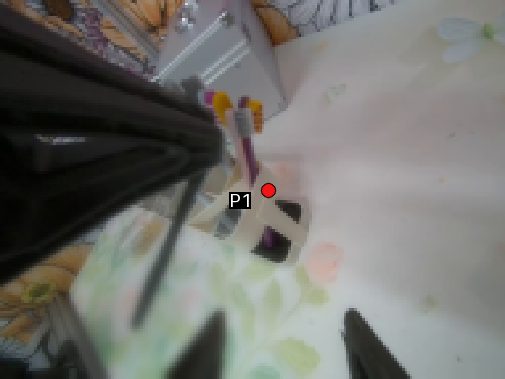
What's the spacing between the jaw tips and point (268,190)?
0.13 m
